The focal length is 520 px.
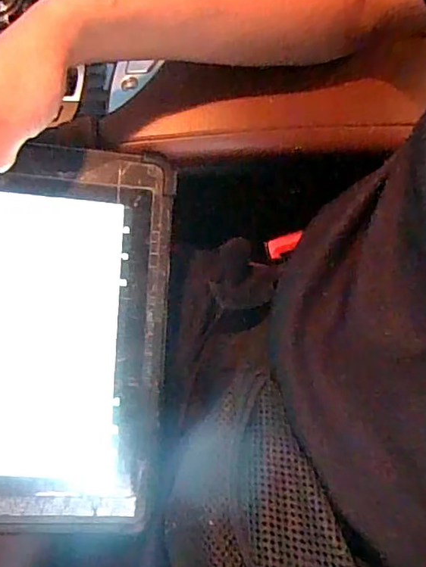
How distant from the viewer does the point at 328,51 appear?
46.4 centimetres

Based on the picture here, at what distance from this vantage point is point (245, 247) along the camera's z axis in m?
0.549

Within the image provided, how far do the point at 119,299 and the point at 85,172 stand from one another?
0.356 ft

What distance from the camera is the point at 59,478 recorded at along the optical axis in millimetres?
387

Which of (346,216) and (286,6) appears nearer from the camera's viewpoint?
(346,216)

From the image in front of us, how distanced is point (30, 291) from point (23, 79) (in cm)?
16.5

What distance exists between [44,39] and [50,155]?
3.59 inches

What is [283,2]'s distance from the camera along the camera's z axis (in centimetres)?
42.0

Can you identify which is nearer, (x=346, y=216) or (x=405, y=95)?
(x=346, y=216)

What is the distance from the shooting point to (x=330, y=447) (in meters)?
0.304

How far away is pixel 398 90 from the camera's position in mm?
489

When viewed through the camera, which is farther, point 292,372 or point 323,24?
point 323,24

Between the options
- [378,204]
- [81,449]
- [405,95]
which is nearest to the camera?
[378,204]

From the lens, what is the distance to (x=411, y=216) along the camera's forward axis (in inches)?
11.56

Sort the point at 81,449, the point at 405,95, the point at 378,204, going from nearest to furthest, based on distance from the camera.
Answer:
the point at 378,204, the point at 81,449, the point at 405,95

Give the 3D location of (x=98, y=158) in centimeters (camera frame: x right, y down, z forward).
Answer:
(-9.7, -10.4, 42.6)

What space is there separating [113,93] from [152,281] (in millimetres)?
196

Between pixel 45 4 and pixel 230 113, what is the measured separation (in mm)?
187

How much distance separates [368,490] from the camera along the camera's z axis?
28.9 cm

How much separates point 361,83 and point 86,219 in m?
0.269

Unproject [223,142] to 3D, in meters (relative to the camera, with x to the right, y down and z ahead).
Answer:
(0.006, -0.126, 0.481)

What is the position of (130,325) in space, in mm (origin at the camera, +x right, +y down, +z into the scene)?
(-68, 34, 417)

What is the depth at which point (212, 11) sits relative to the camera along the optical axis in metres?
0.405
